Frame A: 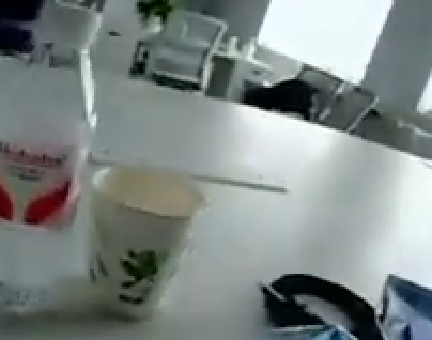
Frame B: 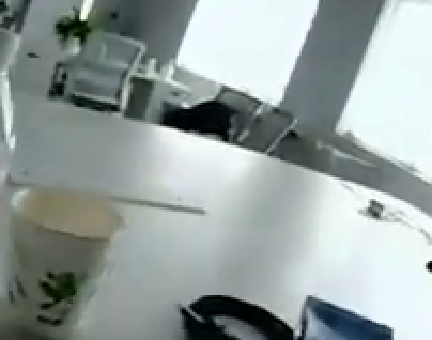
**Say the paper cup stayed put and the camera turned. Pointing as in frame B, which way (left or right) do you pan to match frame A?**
Left.

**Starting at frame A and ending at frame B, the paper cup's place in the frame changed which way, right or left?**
Left.

